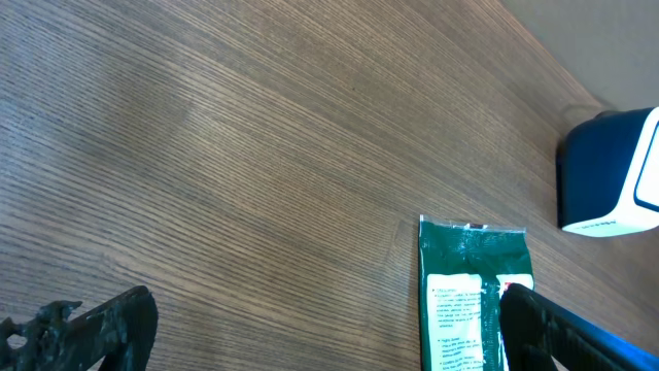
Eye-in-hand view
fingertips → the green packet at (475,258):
22.4 centimetres
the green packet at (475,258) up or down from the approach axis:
down
